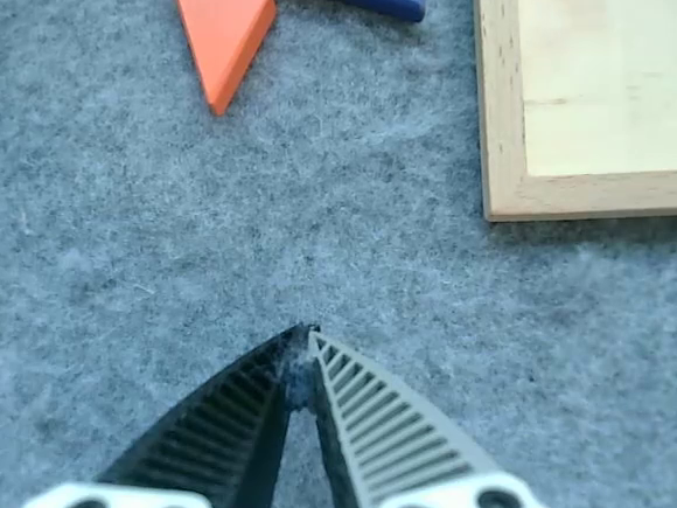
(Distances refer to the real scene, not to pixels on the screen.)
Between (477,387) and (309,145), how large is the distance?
0.248ft

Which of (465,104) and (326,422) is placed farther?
(465,104)

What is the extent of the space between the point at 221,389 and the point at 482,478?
5.1 centimetres

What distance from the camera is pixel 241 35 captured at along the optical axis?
0.452 ft

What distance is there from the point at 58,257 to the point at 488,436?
0.12 meters

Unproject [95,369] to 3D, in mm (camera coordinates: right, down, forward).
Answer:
(-64, 30, 138)

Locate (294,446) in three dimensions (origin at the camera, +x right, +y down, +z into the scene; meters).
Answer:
(-0.011, 0.048, 0.131)

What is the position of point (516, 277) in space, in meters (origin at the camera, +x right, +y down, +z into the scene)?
(0.045, 0.006, 0.134)

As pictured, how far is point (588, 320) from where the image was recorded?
5.16 inches

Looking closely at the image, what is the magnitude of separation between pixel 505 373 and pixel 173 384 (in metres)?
0.08

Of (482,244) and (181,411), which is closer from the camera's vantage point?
(181,411)

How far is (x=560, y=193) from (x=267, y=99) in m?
0.08

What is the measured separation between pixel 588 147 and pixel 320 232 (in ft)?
0.23

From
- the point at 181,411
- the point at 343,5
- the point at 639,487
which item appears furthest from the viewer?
the point at 343,5

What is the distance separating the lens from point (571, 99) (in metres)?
0.14

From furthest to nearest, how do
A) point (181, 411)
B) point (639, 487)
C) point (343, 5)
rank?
point (343, 5), point (639, 487), point (181, 411)

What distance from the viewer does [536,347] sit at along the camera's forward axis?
0.430 feet

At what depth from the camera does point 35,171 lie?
0.479ft

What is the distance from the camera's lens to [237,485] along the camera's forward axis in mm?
82

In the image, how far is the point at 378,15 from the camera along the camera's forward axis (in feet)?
0.47

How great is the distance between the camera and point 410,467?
0.272 ft

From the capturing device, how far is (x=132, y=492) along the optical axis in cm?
7.4
